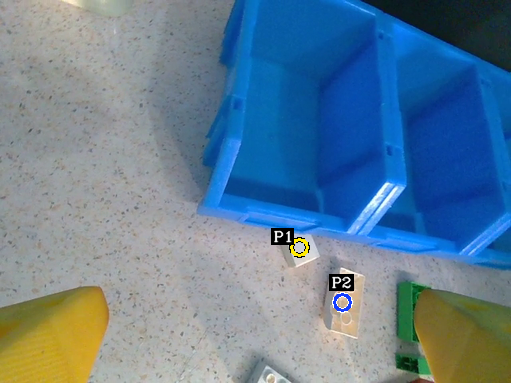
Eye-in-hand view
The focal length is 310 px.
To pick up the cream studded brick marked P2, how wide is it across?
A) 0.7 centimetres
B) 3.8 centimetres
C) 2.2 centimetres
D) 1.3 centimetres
B
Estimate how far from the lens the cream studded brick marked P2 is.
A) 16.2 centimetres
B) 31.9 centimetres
B
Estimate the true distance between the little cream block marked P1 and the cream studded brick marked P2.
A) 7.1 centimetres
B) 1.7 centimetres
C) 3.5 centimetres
A
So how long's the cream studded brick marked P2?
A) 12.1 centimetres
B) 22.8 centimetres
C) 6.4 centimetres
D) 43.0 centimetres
C
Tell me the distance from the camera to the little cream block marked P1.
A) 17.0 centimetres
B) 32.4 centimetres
B
